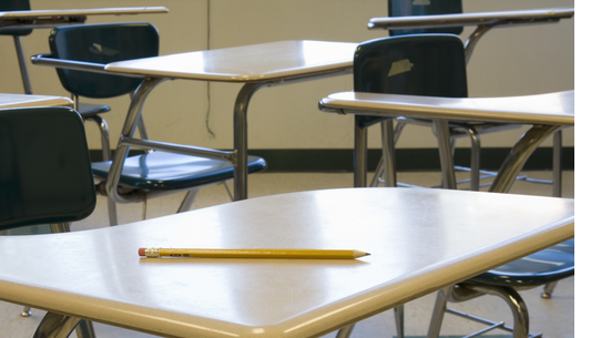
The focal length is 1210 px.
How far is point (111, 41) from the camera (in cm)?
309.1
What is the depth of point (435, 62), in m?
2.441
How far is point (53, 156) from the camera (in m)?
1.638
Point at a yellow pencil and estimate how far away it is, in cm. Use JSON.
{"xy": [250, 253], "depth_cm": 113.7}
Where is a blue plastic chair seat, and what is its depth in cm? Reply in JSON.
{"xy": [173, 172], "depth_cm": 268.5}
